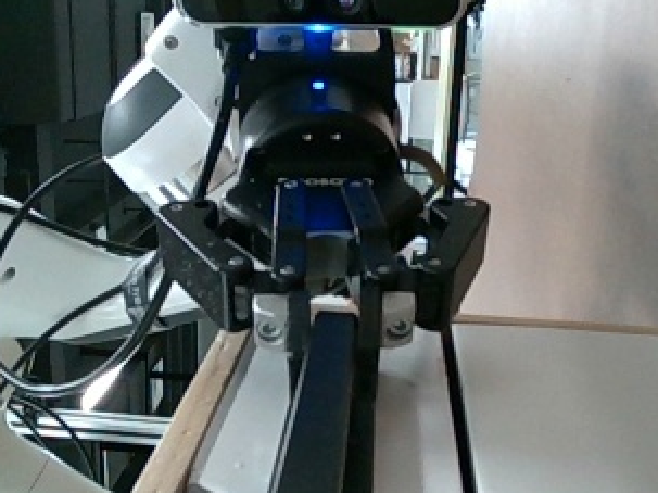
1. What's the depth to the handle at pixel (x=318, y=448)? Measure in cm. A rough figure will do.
Roughly 18 cm.
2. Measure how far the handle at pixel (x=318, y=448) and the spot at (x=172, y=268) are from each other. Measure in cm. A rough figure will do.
Roughly 15 cm.
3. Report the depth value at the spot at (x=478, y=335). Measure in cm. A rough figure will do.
Roughly 34 cm.
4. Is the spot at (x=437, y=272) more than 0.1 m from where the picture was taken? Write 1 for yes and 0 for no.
1
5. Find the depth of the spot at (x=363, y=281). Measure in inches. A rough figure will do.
Roughly 10 in.
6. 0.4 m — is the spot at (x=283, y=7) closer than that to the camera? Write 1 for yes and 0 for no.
1
